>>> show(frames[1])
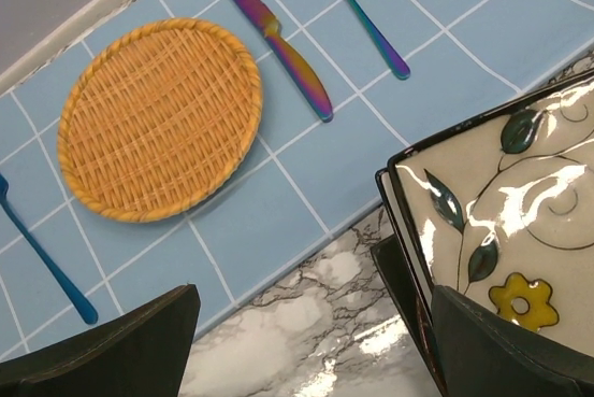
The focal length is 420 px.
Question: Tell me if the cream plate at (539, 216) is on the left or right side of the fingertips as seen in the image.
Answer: right

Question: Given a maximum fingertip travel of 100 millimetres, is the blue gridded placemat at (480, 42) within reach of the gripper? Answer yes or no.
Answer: no

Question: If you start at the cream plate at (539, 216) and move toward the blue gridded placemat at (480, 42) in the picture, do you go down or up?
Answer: up

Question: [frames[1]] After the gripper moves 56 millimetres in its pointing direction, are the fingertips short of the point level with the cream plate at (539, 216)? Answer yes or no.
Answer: yes

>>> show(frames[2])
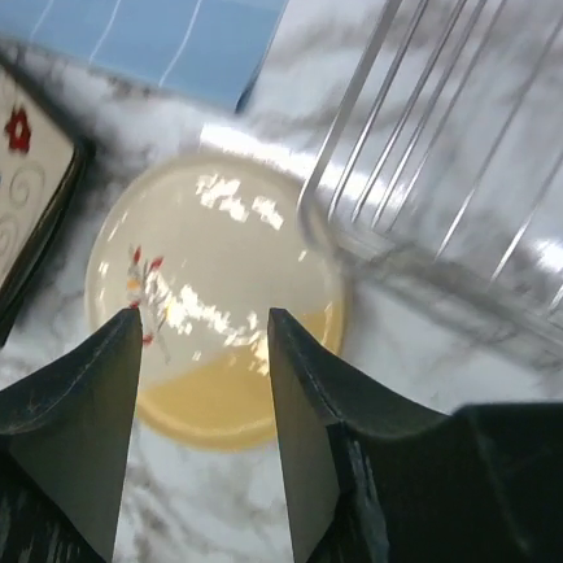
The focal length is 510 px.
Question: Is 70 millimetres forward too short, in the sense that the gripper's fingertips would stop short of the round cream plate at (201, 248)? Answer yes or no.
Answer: yes

